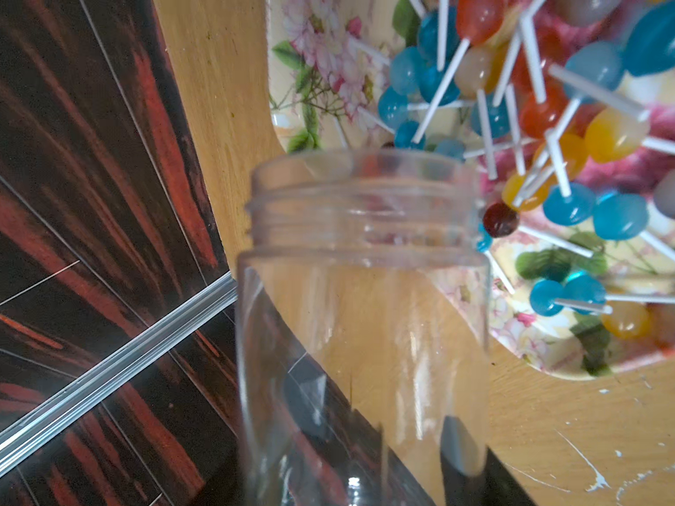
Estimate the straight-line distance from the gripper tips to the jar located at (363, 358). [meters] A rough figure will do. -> 0.05 meters
